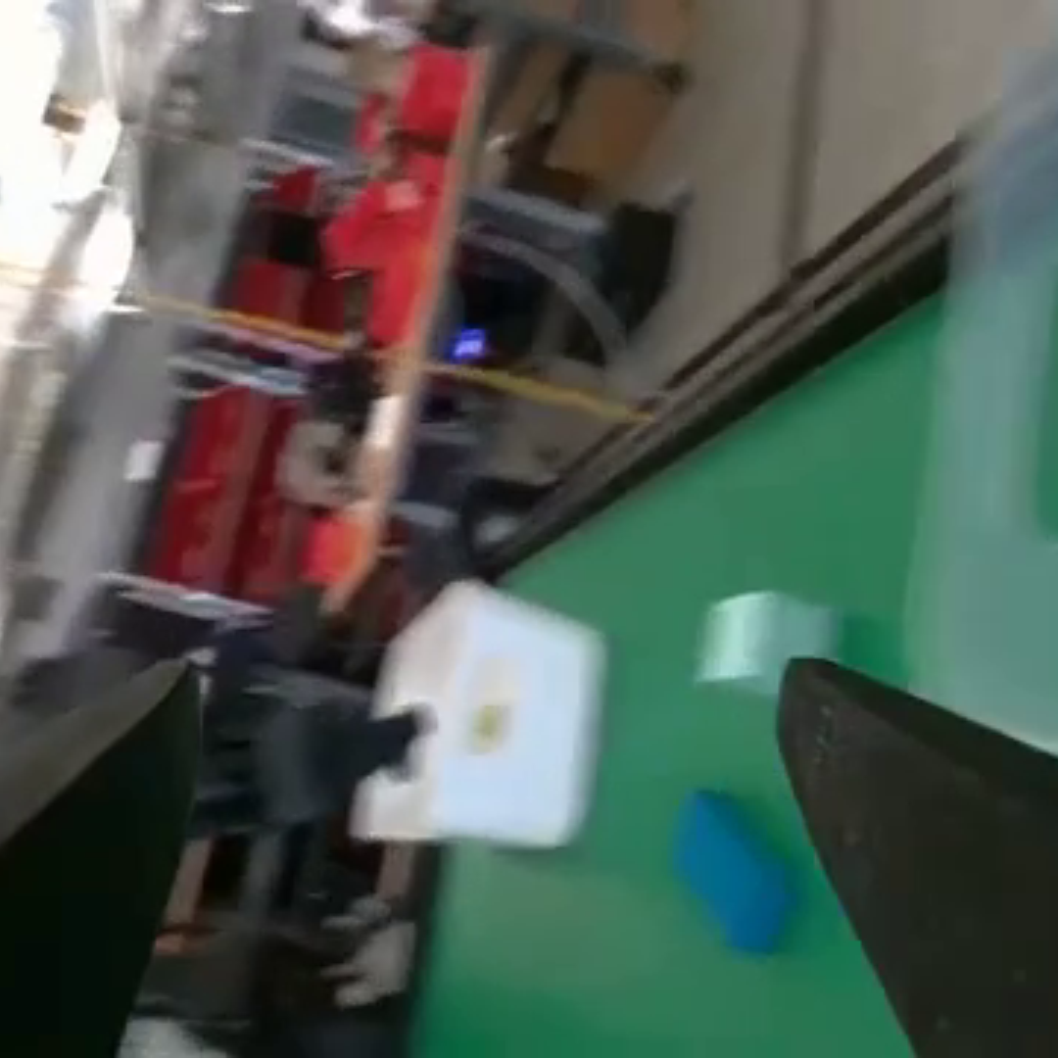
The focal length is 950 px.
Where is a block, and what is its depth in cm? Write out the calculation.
Pixel: (733, 871)
Endpoints: (686, 808), (780, 939)
Size in the image = sqrt((780 - 686)^2 + (939 - 808)^2) = 161 px
Real size ≈ 5.7 cm
Distance from the camera = focal length * real size / size in the image = 950 * 5.7 / 161 = 33.6 cm
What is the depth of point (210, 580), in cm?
419.3
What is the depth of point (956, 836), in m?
0.077
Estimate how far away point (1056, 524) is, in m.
0.173
